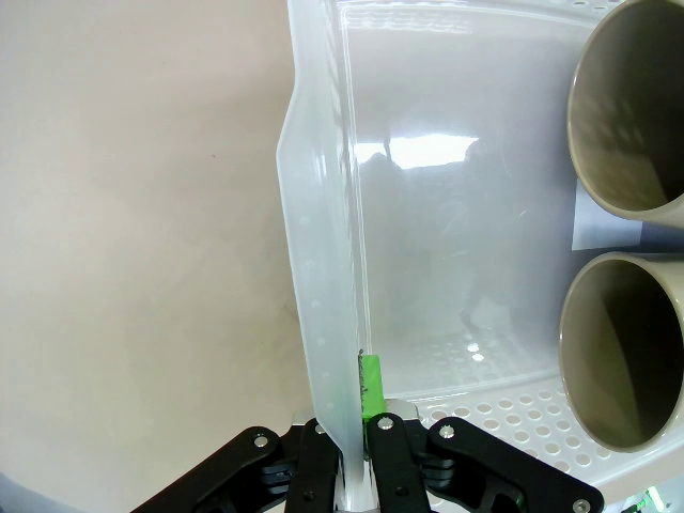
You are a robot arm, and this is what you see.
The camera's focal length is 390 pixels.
I'd like to know which is nearer the camera: the point at column 377, row 429 or the point at column 389, row 159.
=> point at column 377, row 429
I'd like to know which is nearer the camera: the point at column 71, row 487 or the point at column 260, row 171.
=> point at column 260, row 171
Where along the depth axis is the point at column 578, row 400, counting from the camera, in inches? Leave out the unit.
=> 6
Can you estimate how far the point at column 371, row 117 is from the point at column 377, row 429, in inches? Leave out the unit.
=> 5
Estimate the distance between the camera and the point at column 371, row 117. Answer in inches. Leave out the unit.
=> 6
What's the distance from my viewpoint to the point at column 442, row 241, in inches? Leave out the unit.
=> 7
how far the point at column 389, row 159 from the point at column 71, row 487
Answer in inches. Leave out the unit.
=> 16
